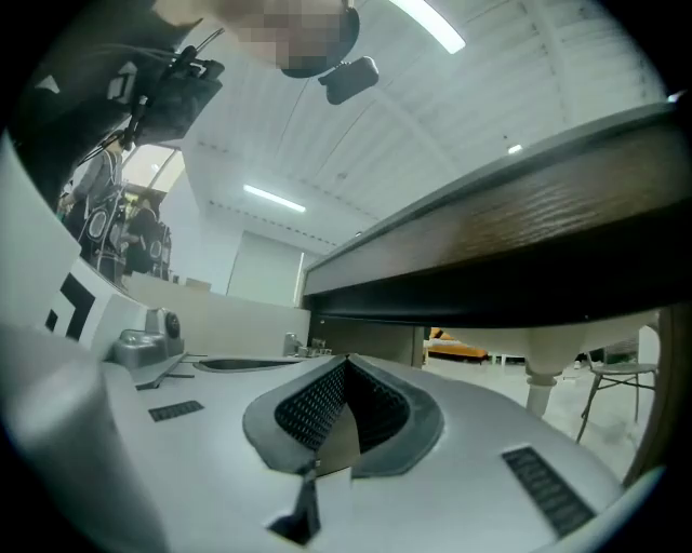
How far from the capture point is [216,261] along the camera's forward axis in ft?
10.621

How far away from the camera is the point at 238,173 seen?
7.489 feet

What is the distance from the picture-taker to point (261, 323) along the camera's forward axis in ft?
0.883

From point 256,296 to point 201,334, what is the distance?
4029 millimetres

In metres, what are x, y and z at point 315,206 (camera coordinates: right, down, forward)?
(-0.649, -1.427, 3.134)

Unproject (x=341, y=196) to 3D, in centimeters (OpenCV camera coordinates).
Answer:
(-11.0, -150.3, 284.2)

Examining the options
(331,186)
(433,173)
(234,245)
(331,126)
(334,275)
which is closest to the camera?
(334,275)

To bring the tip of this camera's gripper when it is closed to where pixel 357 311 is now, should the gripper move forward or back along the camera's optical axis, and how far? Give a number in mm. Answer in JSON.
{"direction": "forward", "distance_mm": 98}

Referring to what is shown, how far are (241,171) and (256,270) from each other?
7.672 feet

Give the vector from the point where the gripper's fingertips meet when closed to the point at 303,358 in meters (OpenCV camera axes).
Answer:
(-0.071, 0.093, 0.162)

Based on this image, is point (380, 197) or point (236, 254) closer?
point (380, 197)

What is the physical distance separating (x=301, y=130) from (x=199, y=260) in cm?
347.8

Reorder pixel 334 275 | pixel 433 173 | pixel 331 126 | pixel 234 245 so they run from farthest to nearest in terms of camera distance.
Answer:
pixel 234 245 > pixel 433 173 > pixel 331 126 > pixel 334 275

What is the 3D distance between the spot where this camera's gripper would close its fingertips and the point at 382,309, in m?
0.078

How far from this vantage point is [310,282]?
1.018ft

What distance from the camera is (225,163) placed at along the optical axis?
2.035 m

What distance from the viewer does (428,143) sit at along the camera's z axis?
5.072 ft

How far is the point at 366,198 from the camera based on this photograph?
2846 millimetres

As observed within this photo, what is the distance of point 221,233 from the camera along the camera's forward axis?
334.4 cm

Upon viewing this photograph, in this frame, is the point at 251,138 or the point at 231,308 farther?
the point at 251,138

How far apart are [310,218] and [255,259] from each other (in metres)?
1.769

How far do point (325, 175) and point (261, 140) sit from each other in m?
1.117

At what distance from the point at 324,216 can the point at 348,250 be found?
137.98 inches

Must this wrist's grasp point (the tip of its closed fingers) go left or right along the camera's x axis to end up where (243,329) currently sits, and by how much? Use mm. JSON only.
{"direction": "left", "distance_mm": 174}

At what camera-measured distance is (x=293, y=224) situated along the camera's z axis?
3.826m

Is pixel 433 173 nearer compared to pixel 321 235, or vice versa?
pixel 433 173

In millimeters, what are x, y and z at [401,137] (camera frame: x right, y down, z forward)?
(691, -1766, 1636)
